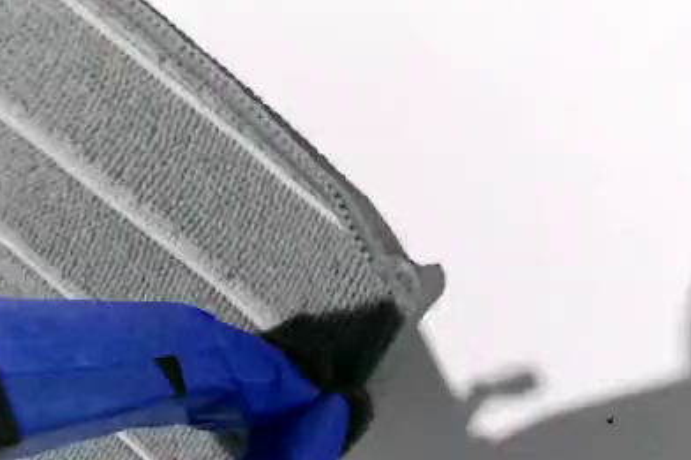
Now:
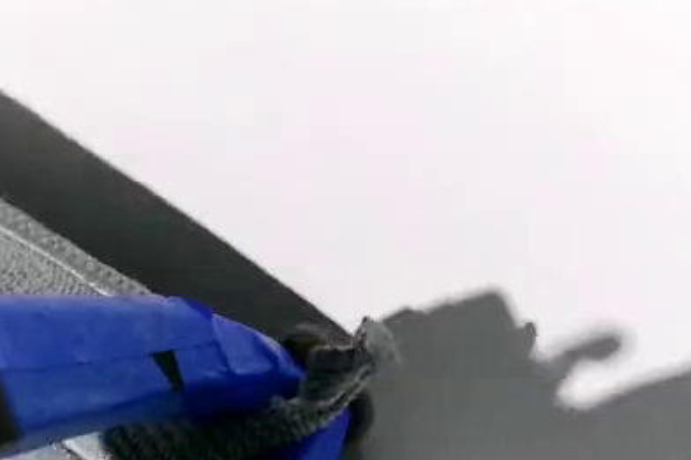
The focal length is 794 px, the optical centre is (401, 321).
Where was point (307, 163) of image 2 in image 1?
out of view
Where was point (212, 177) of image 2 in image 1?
out of view
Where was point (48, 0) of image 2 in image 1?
out of view
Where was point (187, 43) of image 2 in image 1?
out of view
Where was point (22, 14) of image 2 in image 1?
out of view
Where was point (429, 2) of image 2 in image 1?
out of view
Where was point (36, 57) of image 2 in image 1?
out of view
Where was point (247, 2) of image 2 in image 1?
out of view
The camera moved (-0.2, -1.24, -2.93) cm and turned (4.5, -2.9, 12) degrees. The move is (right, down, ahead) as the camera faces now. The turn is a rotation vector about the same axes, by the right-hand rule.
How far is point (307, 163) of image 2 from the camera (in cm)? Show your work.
Match in image 1: out of view, so can't triangulate
Estimated depth ≈ 17.7 cm
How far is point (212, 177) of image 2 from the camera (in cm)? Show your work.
Match in image 1: out of view, so can't triangulate
Estimated depth ≈ 18.6 cm
